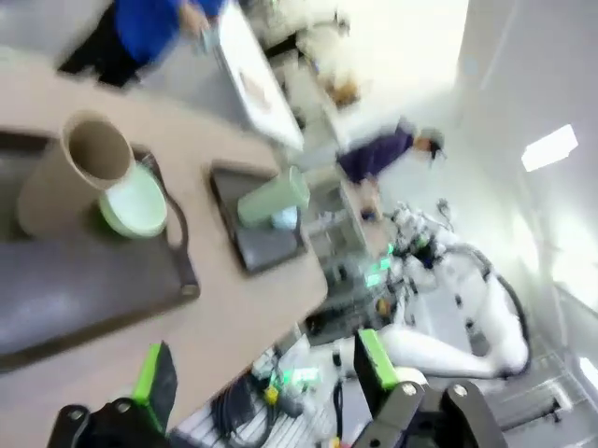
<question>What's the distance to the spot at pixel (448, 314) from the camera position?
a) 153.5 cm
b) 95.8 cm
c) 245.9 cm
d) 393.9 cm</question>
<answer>c)</answer>
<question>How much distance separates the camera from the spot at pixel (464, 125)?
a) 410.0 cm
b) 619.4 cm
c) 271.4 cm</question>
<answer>a)</answer>
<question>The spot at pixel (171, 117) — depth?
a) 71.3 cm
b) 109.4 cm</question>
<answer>a)</answer>
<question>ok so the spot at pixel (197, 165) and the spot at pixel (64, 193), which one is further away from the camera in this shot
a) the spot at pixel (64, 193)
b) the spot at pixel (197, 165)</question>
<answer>b)</answer>
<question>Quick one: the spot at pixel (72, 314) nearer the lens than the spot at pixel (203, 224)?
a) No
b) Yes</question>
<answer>b)</answer>
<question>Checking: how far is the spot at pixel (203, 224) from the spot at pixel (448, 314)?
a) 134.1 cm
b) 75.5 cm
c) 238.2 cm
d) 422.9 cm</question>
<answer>c)</answer>
